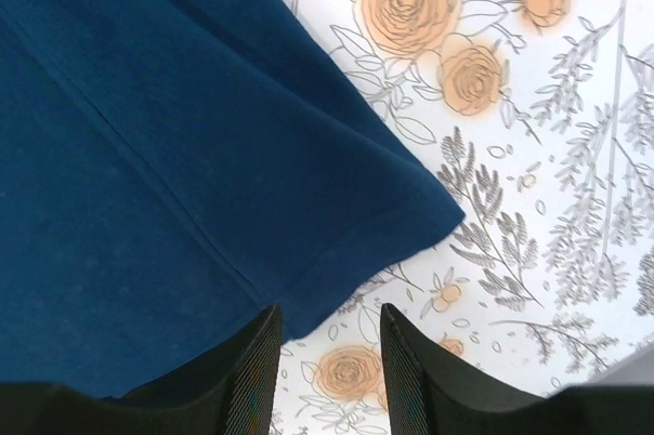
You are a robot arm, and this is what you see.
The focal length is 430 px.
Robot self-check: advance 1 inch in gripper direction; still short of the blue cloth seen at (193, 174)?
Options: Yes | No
Yes
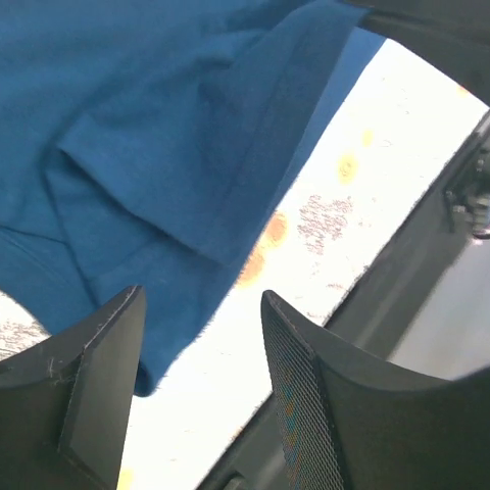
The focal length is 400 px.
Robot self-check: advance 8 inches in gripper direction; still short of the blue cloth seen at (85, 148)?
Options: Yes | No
No
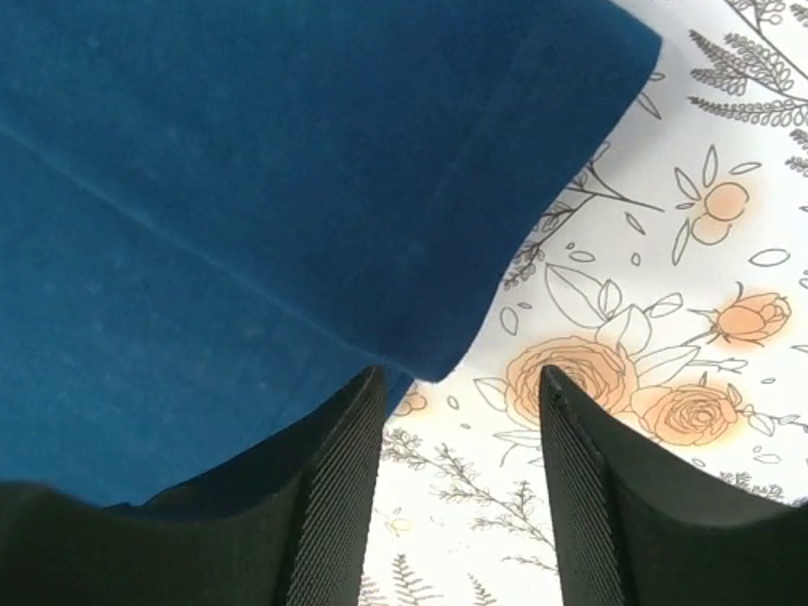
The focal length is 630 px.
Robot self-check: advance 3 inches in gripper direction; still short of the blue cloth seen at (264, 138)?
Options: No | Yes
No
